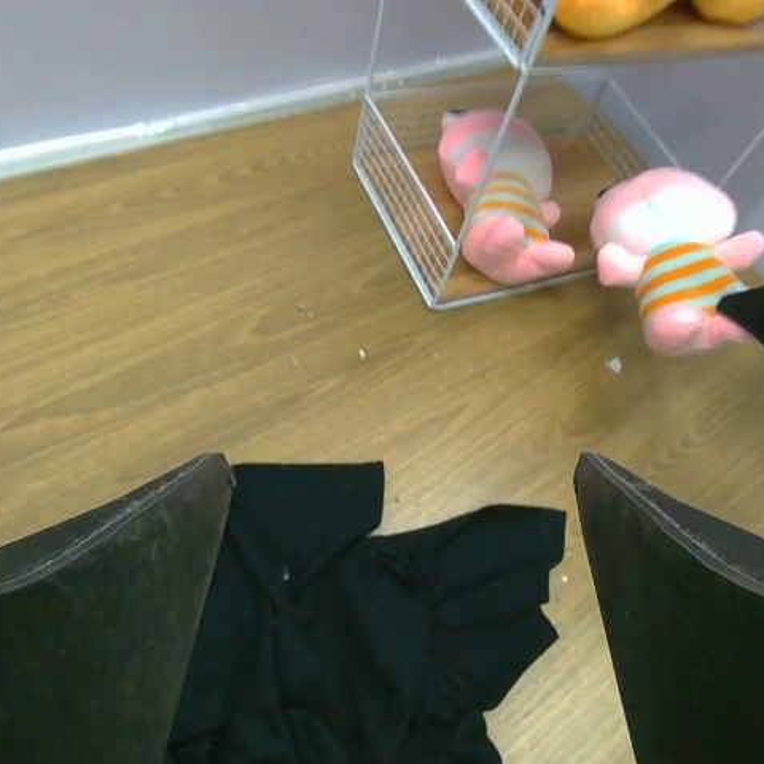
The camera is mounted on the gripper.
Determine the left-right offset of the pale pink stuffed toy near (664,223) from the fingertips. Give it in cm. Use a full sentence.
Compared with the fingertips, the pale pink stuffed toy near (664,223) sits off to the side by 20.0 centimetres to the right.

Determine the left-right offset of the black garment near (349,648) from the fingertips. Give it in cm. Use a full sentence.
Compared with the fingertips, the black garment near (349,648) sits off to the side by 4.1 centimetres to the left.

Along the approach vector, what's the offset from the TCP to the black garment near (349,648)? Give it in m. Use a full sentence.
Ignoring sideways offset, the black garment near (349,648) is ahead of the fingertips along the approach axis by 0.042 metres.

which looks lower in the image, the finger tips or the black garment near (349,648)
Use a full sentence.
The black garment near (349,648) is lower in the image.

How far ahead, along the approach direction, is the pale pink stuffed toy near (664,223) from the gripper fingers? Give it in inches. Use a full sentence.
For the fingertips to be even with the pale pink stuffed toy near (664,223), the arm must advance 13.6 inches.

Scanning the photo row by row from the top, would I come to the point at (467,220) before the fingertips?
Yes.

